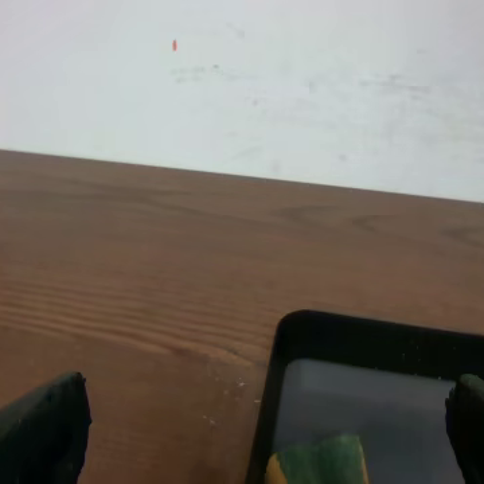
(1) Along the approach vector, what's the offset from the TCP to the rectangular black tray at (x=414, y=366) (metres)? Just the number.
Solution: 0.174
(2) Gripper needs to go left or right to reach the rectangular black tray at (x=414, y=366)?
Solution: right
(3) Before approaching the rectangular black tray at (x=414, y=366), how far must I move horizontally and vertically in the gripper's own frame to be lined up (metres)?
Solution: right: 0.106, down: 0.147
